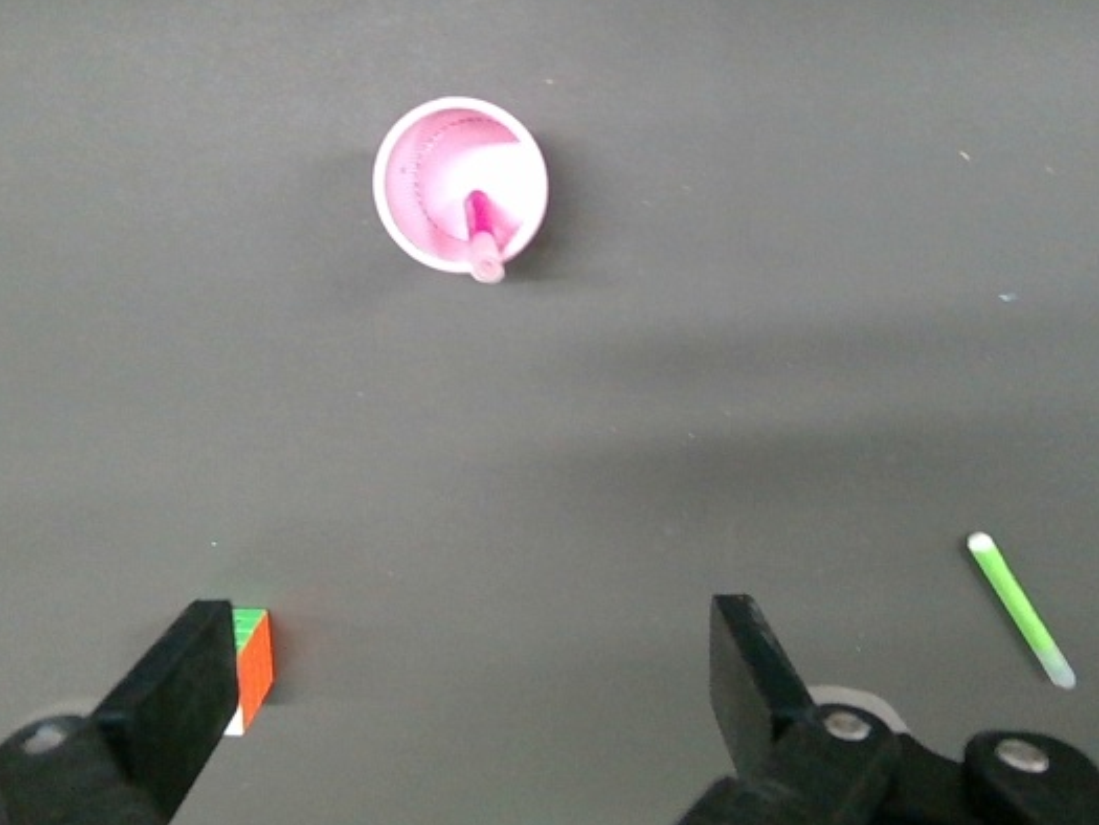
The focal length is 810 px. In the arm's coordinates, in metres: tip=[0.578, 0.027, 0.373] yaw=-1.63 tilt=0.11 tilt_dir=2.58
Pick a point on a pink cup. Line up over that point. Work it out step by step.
Pink cup: pixel (459, 172)
Spot straight below the gripper: (542, 333)
Error right in the picture ≈ -0.050 m
Error up in the picture ≈ 0.105 m
Picture right, in the arm's axes = (cos(yaw), sin(yaw)) = (cos(-1.63), sin(-1.63)) = (-0.059, -0.998)
Picture up, in the arm's axes = (-sin(yaw), cos(yaw)) = (0.998, -0.059)
Move = error right × picture right + error up × picture up = -0.050 × (-0.059, -0.998) + 0.105 × (0.998, -0.059) = (0.108, 0.044) m
New position = tip + move = (0.578, 0.027) + (0.108, 0.044) = (0.686, 0.071) m
Distance to move = √(0.108² + 0.044²) = 0.117 m
Lined up before the move (within 0.02 m)? 0.117 ≥ 0.02, so no
